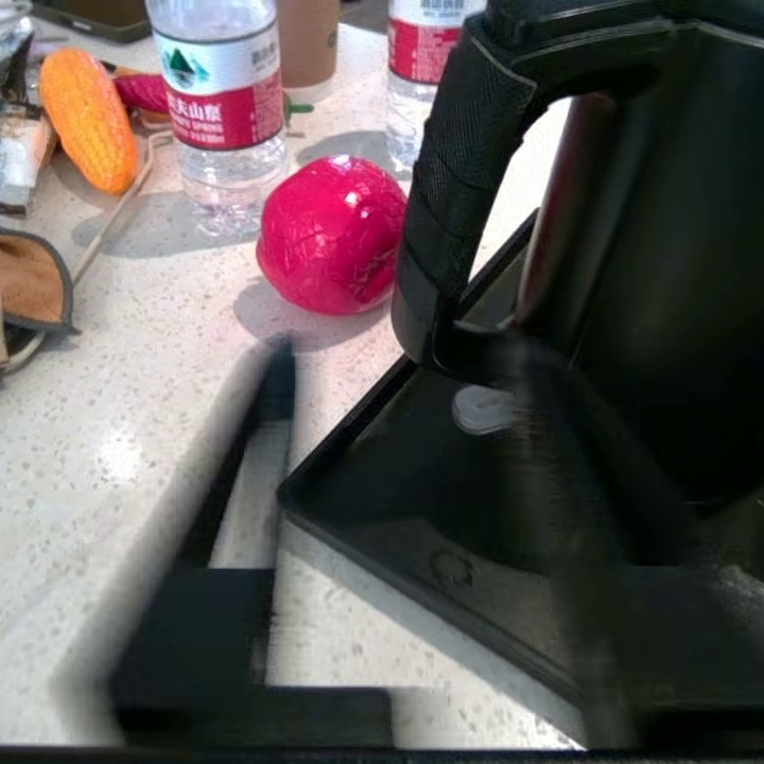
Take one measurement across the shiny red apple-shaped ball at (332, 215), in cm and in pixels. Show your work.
Physical size ≈ 7.6 cm
Endpoints: (316, 311), (343, 156)
Size in pixels = √((343 − 316)² + (311 − 156)²) = 157 px
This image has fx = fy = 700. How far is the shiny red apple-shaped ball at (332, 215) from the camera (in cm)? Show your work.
Depth = focal length × physical size / size in pixels = 700 × 7.6 / 157 = 33.9 cm
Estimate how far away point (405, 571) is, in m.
0.26
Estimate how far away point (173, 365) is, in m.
0.35
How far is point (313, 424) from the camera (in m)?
0.32
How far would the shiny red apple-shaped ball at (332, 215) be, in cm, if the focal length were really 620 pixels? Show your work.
Depth = focal length × physical size / size in pixels = 620 × 7.6 / 157 = 30.0 cm
